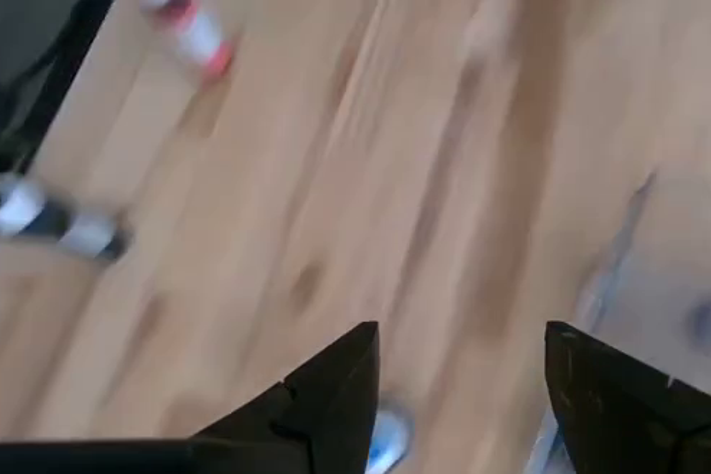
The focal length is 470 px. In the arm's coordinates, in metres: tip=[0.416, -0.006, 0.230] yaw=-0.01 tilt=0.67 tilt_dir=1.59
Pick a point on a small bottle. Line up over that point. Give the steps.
Small bottle: pixel (203, 49)
Where the gripper would land: (444, 385)
Error right in the image: about -0.185 m
Error up in the image: about 0.248 m
Image right, in the arm's axes = (cos(yaw), sin(yaw)) = (cos(-0.01), sin(-0.01)) = (1.000, -0.010)
Image up, in the arm's axes = (-sin(yaw), cos(yaw)) = (0.010, 1.000)
Move = error right * image right + error up * image up = -0.185 * (1.000, -0.010) + 0.248 * (0.010, 1.000) = (-0.183, 0.250) m
Goal = tip + move = (0.416, -0.006) + (-0.183, 0.250) = (0.233, 0.244) m
Distance to move = sqrt((-0.183)^2 + 0.250^2) = 0.310 m
Lined up before the move (within 0.02 m)? 0.310 >= 0.02, so no
